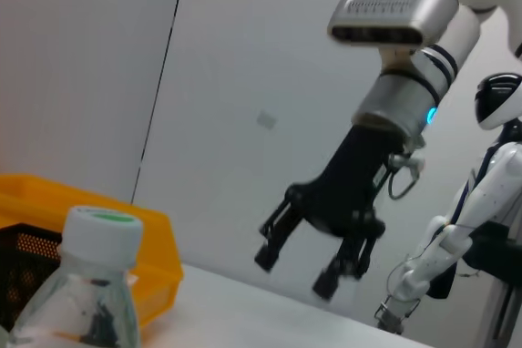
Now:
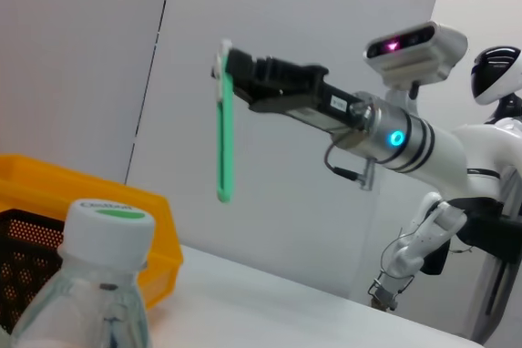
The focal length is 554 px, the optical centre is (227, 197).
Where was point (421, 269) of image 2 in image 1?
[427, 292]
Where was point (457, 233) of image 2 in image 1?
[463, 257]
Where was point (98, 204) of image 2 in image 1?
[94, 210]
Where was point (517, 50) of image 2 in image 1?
[520, 77]
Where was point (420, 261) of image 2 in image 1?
[426, 285]
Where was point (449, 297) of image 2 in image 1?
[457, 322]
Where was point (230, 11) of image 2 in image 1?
[232, 39]
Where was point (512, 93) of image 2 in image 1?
[516, 118]
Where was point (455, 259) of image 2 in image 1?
[461, 283]
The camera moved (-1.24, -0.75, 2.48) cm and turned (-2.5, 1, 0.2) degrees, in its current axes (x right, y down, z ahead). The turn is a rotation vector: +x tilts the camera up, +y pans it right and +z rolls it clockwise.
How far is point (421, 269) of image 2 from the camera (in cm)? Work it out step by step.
Match in image 1: (427, 292)
Lens distortion: small
Corrected for the turn = (427, 292) rotated by (2.5, -1, -0.2) degrees = (415, 266)
Parallax in x = 415 − 421 = -6 px, too small to triangulate
Estimated depth ≈ 203.3 cm
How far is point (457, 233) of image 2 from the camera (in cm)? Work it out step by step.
Match in image 1: (463, 257)
Lens distortion: small
Corrected for the turn = (463, 257) rotated by (2.5, -1, -0.2) degrees = (451, 232)
Parallax in x = 451 − 457 = -6 px, too small to triangulate
Estimated depth ≈ 196.1 cm
